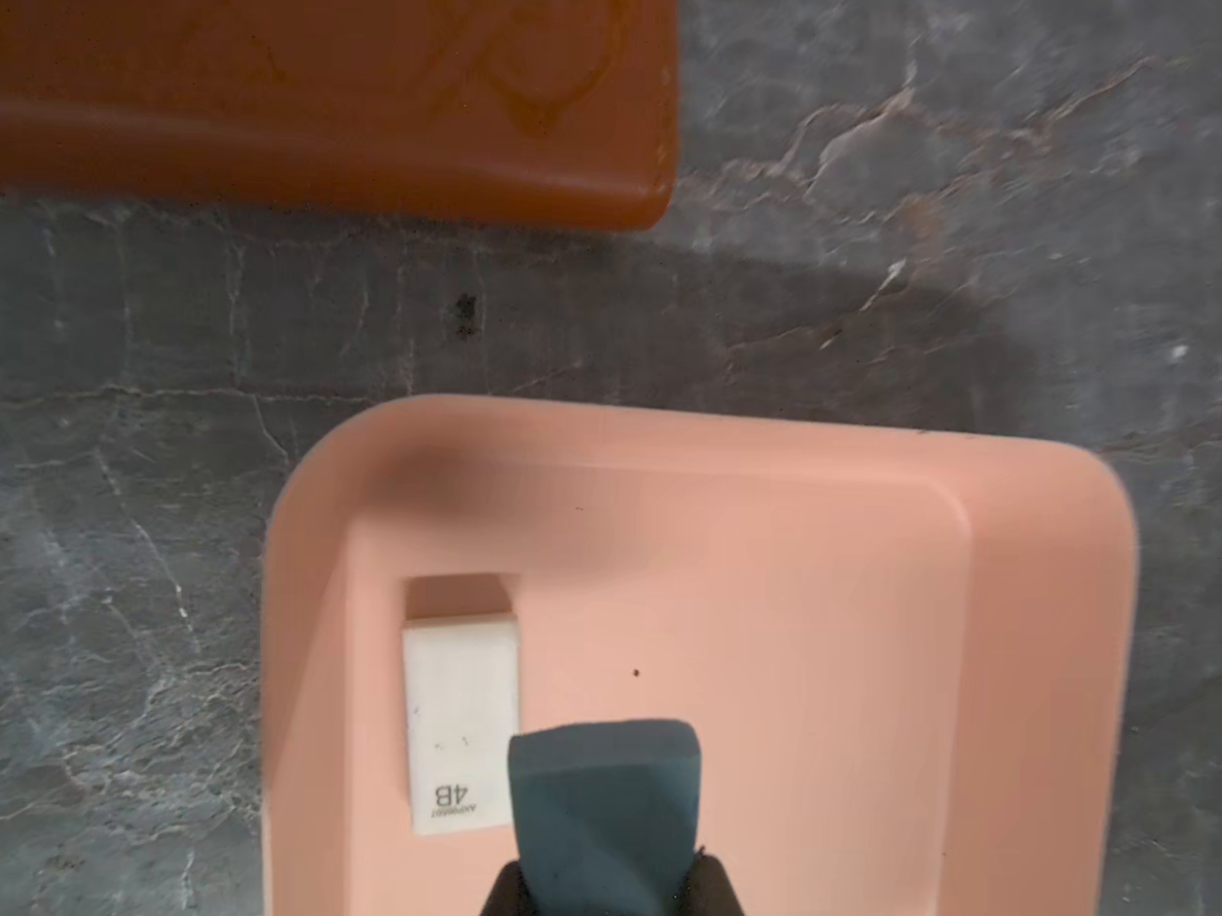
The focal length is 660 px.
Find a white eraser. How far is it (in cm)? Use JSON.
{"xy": [460, 725], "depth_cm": 13.9}
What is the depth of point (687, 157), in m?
0.152
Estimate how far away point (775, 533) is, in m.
0.165
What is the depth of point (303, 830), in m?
0.137
